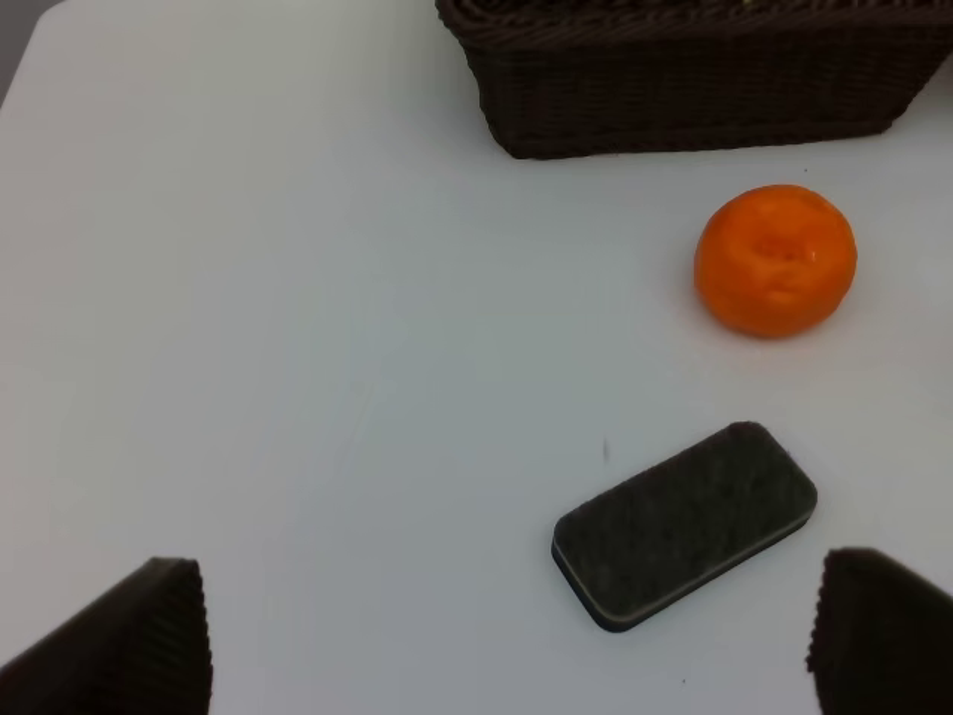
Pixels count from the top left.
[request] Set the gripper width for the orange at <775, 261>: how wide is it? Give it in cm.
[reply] About 7.4 cm.
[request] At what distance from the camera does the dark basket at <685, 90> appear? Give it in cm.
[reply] About 48.0 cm.
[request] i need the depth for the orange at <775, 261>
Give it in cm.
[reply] About 42.0 cm.
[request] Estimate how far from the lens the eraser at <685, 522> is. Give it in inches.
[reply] About 14.9 in.
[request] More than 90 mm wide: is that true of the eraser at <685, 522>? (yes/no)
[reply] No.
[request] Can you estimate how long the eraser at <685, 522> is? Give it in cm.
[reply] About 11.4 cm.
